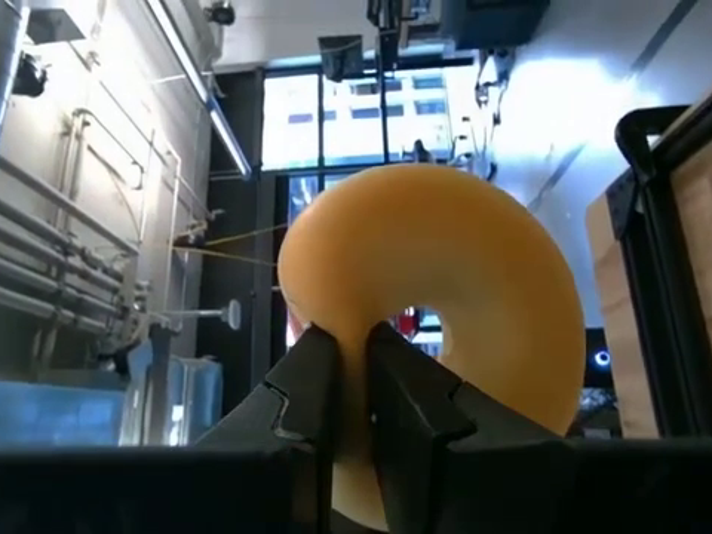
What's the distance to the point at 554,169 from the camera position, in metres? 2.946 m
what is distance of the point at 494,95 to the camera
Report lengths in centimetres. 397.1 cm
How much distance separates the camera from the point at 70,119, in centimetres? 295.9 cm
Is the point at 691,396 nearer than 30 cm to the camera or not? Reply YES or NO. NO
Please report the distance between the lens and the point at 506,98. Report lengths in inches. 147.8 in
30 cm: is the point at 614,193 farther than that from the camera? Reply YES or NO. YES
